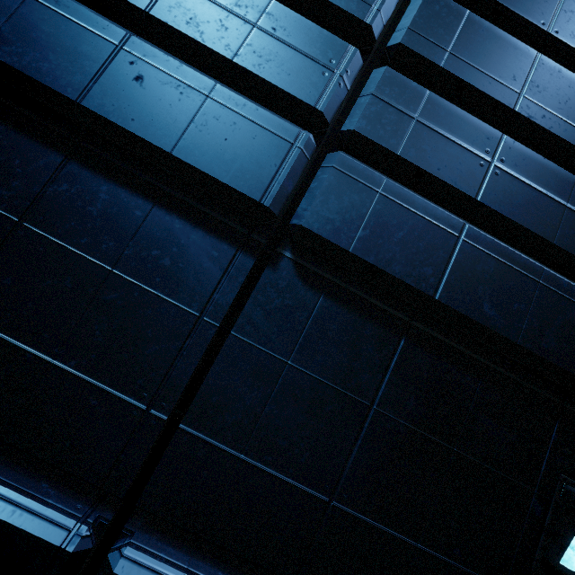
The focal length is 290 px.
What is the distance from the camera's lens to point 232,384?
215cm

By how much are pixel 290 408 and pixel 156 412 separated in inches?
38.3

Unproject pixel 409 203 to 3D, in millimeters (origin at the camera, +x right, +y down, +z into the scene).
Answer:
(966, -667, 2281)

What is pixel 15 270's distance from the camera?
2.08m

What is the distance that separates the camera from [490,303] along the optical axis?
2.25 metres

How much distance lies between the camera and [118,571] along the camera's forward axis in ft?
5.73

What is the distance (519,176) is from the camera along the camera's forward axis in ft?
7.98

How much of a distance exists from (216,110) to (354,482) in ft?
9.87

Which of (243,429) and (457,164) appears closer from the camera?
(243,429)

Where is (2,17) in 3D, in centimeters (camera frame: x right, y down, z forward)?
(-207, -196, 209)

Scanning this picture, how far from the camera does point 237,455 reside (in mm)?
2098

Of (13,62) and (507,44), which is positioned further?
(507,44)

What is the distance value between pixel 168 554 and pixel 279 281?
2013mm

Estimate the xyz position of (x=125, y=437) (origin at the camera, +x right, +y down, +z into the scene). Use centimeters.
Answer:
(-114, 105, 203)

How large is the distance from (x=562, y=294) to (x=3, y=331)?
4.26 metres

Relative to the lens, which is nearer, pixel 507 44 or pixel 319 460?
pixel 319 460

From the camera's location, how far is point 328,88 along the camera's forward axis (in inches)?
91.7

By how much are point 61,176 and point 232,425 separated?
7.51 feet

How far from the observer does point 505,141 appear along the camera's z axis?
246 centimetres

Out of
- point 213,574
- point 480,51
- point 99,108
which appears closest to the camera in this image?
point 213,574

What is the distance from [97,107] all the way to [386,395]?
3.07 m

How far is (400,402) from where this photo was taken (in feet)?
7.50

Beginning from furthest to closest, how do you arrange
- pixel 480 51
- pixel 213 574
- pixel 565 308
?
pixel 480 51
pixel 565 308
pixel 213 574
